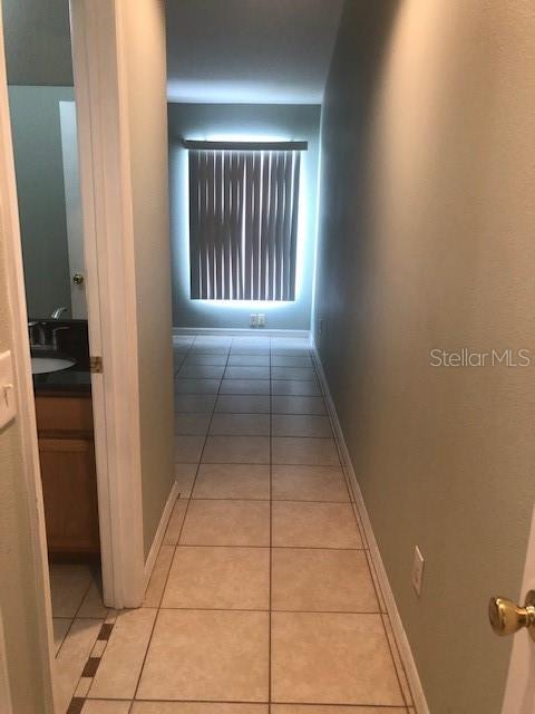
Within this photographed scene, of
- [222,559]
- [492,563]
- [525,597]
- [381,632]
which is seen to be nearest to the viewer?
[525,597]

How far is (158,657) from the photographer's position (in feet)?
5.67

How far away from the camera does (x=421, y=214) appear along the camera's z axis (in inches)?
62.7

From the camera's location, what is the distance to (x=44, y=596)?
1086mm

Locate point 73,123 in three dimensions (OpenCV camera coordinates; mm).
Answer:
(-852, -1022, 2389)

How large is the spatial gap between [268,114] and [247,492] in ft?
14.3

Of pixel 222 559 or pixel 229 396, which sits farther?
pixel 229 396

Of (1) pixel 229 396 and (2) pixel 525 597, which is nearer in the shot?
(2) pixel 525 597

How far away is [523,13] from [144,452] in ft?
5.52

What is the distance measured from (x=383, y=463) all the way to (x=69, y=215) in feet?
5.75

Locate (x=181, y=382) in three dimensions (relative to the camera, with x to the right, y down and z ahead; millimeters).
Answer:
(-713, 207, 4504)

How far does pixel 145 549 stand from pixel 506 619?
64.7 inches

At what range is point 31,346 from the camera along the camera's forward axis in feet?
7.34

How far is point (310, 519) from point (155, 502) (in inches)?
29.2

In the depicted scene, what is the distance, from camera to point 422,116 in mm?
1604

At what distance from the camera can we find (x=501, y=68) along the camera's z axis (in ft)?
3.48

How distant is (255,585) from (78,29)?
1.93m

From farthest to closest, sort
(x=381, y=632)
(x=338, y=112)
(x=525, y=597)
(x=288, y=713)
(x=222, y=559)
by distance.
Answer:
(x=338, y=112), (x=222, y=559), (x=381, y=632), (x=288, y=713), (x=525, y=597)

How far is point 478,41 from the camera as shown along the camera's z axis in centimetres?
118

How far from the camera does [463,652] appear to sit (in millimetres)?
1206

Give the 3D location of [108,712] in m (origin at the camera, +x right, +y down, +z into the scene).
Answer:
(-0.45, 1.00, 1.53)

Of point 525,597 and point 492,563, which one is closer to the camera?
point 525,597

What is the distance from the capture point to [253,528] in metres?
2.46
